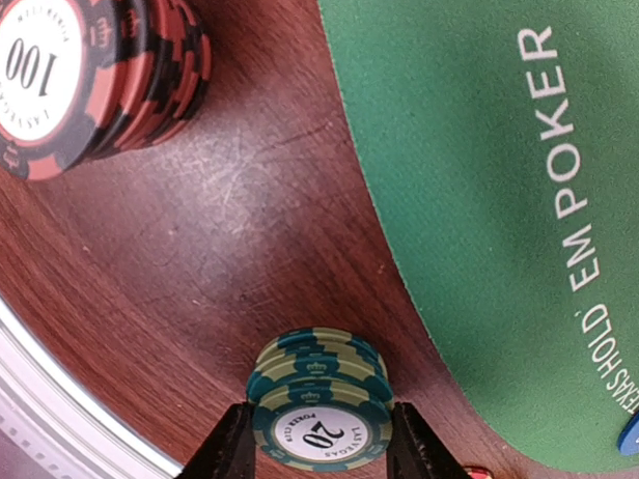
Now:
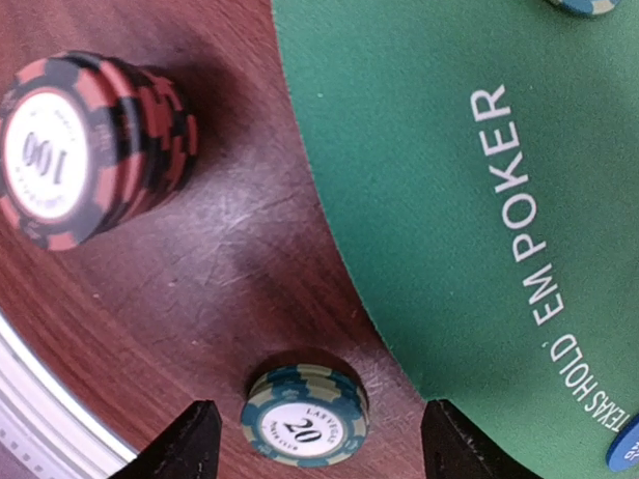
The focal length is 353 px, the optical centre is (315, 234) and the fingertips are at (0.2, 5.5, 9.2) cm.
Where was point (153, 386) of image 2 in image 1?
[146, 352]
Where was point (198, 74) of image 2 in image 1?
out of view
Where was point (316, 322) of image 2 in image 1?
[338, 278]
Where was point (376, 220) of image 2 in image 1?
[413, 160]
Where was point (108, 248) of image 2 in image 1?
[100, 192]
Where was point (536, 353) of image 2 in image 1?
[568, 322]
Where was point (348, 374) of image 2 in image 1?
[369, 340]
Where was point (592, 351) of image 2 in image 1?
[621, 325]
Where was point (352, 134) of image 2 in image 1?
[391, 61]
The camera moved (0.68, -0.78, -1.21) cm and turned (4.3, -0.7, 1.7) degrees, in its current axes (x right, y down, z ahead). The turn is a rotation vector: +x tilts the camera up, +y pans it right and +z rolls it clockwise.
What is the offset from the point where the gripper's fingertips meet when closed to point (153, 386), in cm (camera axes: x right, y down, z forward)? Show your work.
In image 1: (146, 352)
Lens distortion: too large to triangulate
Depth by eye ≈ 11.1 cm
Right of the camera ≈ -5.9 cm
Down from the camera ≈ 5.5 cm
Offset = (right, down, depth) − fingertips = (-5.9, 5.5, 11.1) − (0.2, 5.5, 9.2) = (-6.1, 0.0, 1.9) cm
Would the fingertips close on that exact spot? no
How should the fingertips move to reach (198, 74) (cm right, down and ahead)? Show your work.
In image 1: out of view, so can't triangulate
Depth by eye ≈ 8.1 cm
Right of the camera ≈ -3.0 cm
Down from the camera ≈ -4.1 cm
Offset = (right, down, depth) − fingertips = (-3.0, -4.1, 8.1) − (0.2, 5.5, 9.2) = (-3.2, -9.6, -1.1) cm
Would the fingertips close on that exact spot? no
